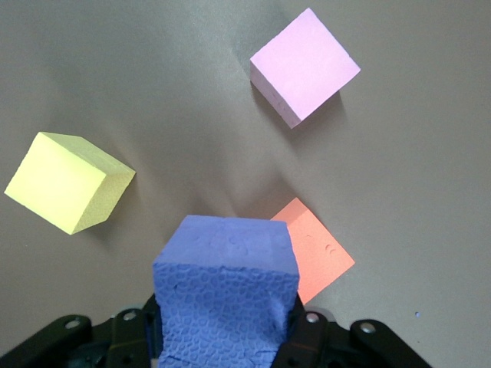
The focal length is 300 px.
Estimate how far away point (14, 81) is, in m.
0.287
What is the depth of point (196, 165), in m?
0.293
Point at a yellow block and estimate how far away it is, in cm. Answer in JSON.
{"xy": [69, 182], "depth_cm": 23.5}
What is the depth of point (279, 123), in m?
0.288
